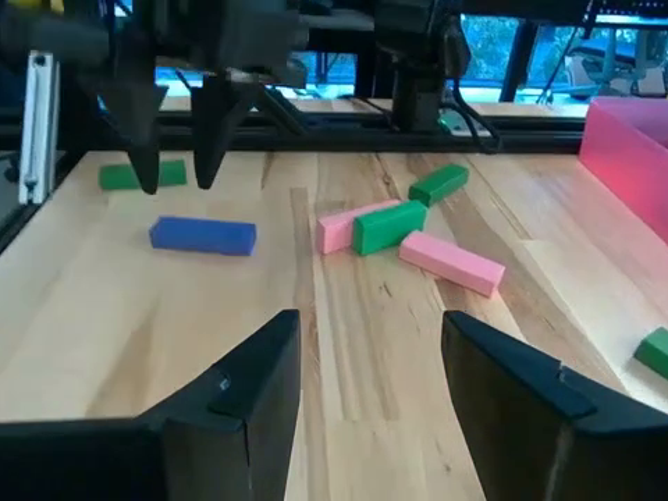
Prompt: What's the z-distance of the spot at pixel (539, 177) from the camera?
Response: 475 millimeters.

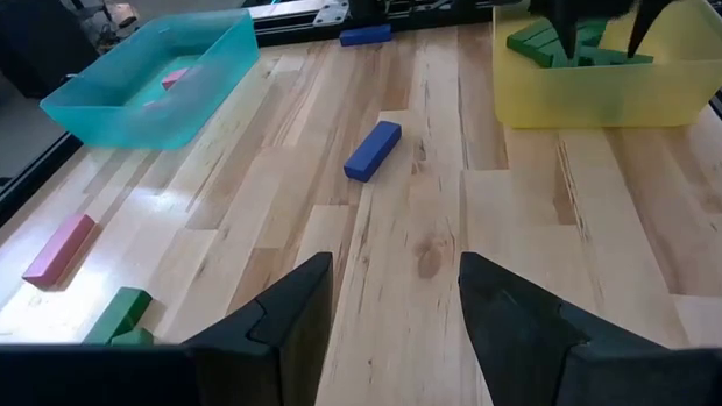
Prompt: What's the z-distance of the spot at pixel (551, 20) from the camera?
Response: 341 millimeters.

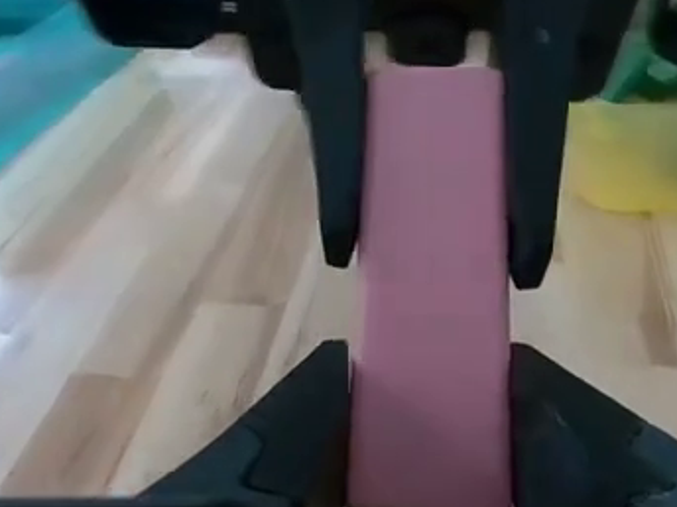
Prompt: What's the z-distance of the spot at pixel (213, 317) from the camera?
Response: 310 millimeters.

